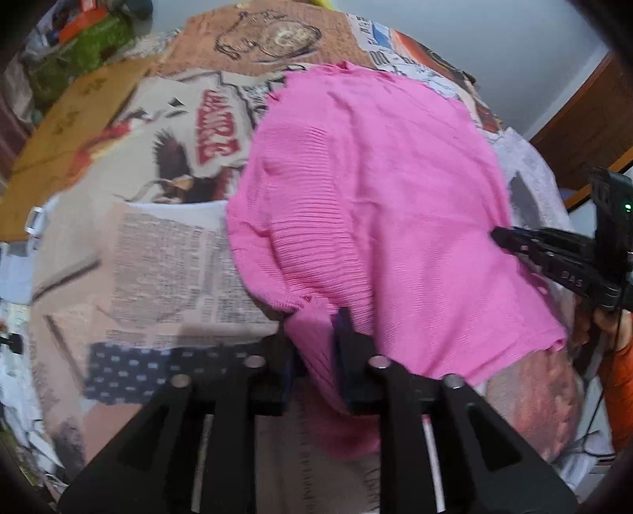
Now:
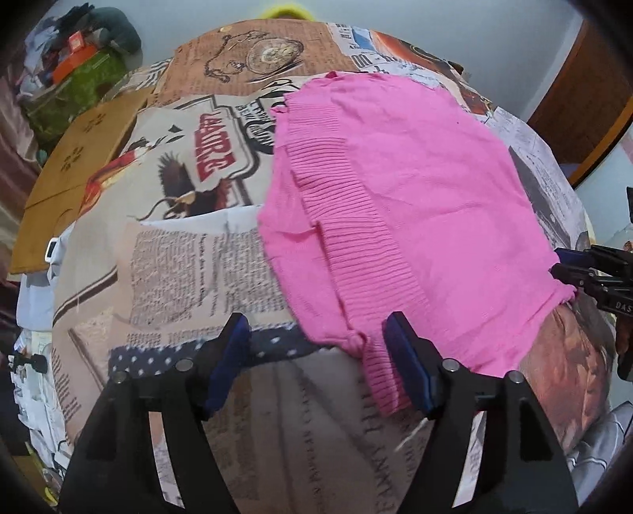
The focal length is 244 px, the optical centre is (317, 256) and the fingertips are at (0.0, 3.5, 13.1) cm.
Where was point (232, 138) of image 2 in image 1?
[237, 121]
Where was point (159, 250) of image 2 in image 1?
[146, 239]
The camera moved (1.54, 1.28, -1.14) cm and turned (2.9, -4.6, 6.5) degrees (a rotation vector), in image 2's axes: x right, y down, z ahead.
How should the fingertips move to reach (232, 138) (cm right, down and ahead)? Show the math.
Match in image 1: (237, 121)
Lens distortion: too large to triangulate
Depth by eye: about 22.0 cm
Right of the camera: about -8.8 cm
Down from the camera: about -12.1 cm
Offset = (right, down, depth) - fingertips = (-8.8, -12.1, 22.0) - (0.0, 3.5, 13.1) = (-8.8, -15.6, 8.9) cm
Is that point where the fingertips would close? no
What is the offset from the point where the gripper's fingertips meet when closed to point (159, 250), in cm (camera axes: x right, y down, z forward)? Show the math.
Match in image 1: (146, 239)
Lens distortion: large, but it mostly cancels out here
With the camera's turn undone = (146, 239) rotated by (-2.9, 4.6, -6.5) degrees = (174, 269)
Disparity in y = 269 - 250 = 19 px
Pixels from centre = 269 - 256 = 13 px
Depth = (focal length * move down - pixels from centre * move ahead) / disparity = (244 * 1.28 - 13 * (-1.14)) / 19 = (312.32 - (-14.82)) / 19 = 327.14 / 19 = 17.2 cm
Right of the camera: about -13.1 cm
Down from the camera: about -0.4 cm
Offset = (right, down, depth) - fingertips = (-13.1, -0.4, 17.2) - (0.0, 3.5, 13.1) = (-13.1, -3.9, 4.1) cm
Is that point where the fingertips would close? no
